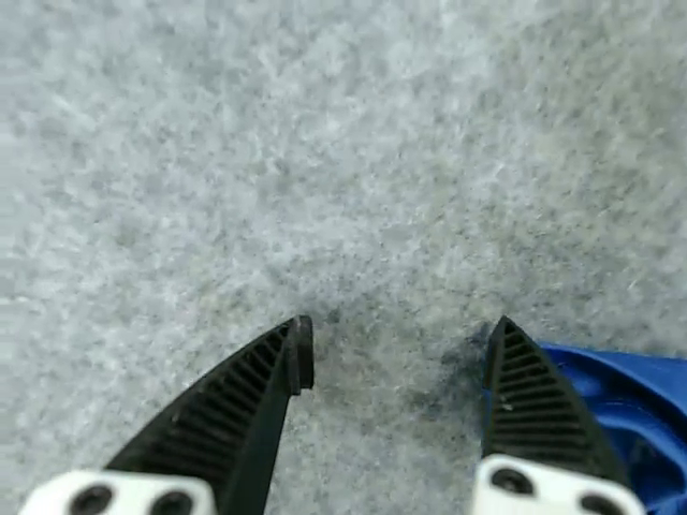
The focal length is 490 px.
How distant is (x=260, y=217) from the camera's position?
11.4 cm

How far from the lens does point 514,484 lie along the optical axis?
0.242 ft

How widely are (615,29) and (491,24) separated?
0.092 feet

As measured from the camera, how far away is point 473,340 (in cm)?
12.8

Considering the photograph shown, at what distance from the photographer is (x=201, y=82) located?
104mm

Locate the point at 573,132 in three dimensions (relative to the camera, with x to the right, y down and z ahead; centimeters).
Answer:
(5.6, -2.7, 11.3)

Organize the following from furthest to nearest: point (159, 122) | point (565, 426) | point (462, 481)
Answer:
point (462, 481) → point (159, 122) → point (565, 426)

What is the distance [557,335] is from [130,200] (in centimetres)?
11.3

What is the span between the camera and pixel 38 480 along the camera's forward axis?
0.438 ft

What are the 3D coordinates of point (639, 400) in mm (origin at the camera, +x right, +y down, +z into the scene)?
(73, 35, 115)

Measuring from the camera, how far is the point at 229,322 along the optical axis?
0.400 ft

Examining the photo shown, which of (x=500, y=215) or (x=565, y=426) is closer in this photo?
(x=565, y=426)

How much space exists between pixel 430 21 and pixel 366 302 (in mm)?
65

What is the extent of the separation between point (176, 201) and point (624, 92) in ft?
0.343

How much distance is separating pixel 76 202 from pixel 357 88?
0.222ft

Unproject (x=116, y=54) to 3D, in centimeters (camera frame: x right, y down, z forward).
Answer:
(-4.4, -4.1, 10.1)

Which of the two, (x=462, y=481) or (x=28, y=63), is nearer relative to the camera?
(x=28, y=63)

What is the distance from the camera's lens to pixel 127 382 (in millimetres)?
126

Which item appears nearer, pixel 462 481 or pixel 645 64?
pixel 645 64

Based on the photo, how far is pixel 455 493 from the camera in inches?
5.64

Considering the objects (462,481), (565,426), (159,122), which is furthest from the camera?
(462,481)

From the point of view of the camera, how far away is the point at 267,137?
0.108 meters
